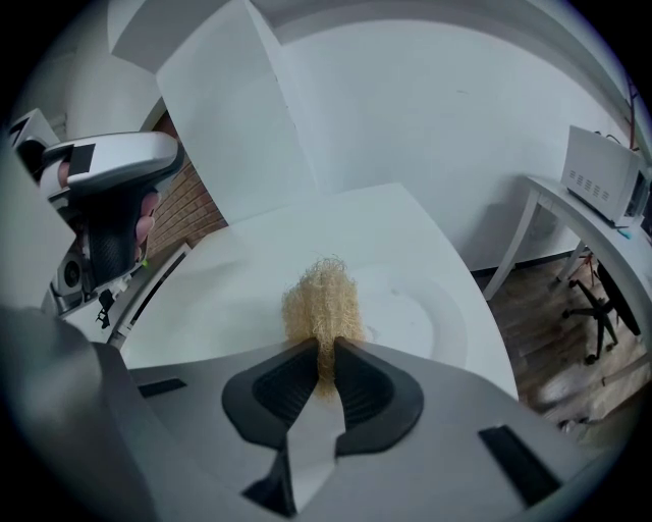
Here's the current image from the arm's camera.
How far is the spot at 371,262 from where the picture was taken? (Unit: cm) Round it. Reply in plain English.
The spot at 371,262 is at a depth of 20 cm.

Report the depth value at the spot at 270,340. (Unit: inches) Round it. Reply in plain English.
Measured from the camera, the spot at 270,340 is 7 in away.

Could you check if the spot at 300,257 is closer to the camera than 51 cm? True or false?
True.

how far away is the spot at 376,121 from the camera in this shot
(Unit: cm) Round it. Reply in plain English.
The range from the camera to the spot at 376,121 is 39 cm.

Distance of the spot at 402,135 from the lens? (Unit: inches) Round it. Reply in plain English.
The estimated depth of the spot at 402,135 from the camera is 16 in.

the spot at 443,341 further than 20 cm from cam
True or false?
False.

